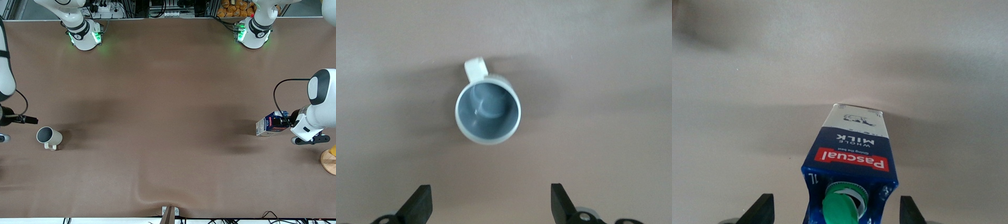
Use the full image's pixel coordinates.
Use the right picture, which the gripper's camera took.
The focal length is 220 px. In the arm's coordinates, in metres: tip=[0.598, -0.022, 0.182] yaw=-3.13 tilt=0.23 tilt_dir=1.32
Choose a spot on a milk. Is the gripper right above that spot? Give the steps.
Milk: pixel (852, 157)
Spot straight below the gripper: (837, 207)
Offset right in the picture ≈ 0.011 m
Offset up in the picture ≈ 0.034 m
Picture right, in the arm's axes = (cos(yaw), sin(yaw)) = (cos(-3.13), sin(-3.13)) = (-1.000, -0.012)
Picture up, in the arm's axes = (-sin(yaw), cos(yaw)) = (0.012, -1.000)
Move = offset right × picture right + offset up × picture up = 0.011 × (-1.000, -0.012) + 0.034 × (0.012, -1.000) = (-0.011, -0.034) m
New position = tip + move = (0.598, -0.022) + (-0.011, -0.034) = (0.587, -0.056) m
Distance to move = √((-0.011)² + (-0.034)²) = 0.036 m
Lined up (within 0.02 m)? 0.036 ≥ 0.02, so no
